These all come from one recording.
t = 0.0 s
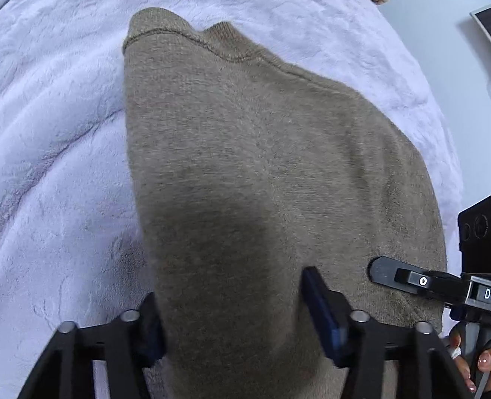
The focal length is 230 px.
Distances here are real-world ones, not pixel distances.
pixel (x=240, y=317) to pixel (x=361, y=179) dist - 5.5 inches.
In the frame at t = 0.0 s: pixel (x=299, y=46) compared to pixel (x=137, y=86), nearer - Pixel (x=137, y=86).
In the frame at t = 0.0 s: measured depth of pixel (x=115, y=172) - 5.7 inches.
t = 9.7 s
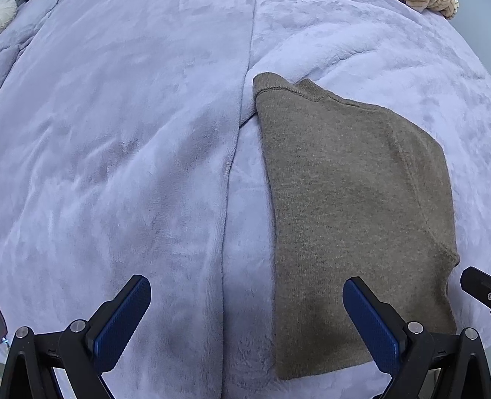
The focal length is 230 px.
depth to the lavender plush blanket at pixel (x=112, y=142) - 8.8 inches.
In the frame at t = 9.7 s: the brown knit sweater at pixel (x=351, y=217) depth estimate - 7.3 inches.
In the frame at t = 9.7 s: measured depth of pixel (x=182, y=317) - 7.1 inches.
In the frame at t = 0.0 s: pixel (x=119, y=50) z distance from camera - 5.9 inches.
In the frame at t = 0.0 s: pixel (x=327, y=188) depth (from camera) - 6.1 inches.
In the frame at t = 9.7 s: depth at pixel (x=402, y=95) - 10.7 inches.
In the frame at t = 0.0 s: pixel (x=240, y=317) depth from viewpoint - 3.4 inches.
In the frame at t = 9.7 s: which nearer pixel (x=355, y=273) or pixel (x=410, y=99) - Pixel (x=355, y=273).
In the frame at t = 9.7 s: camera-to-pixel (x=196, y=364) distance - 6.6 inches.
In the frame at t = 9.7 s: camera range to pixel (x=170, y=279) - 7.5 inches.
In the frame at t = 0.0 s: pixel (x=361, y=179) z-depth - 6.6 inches.
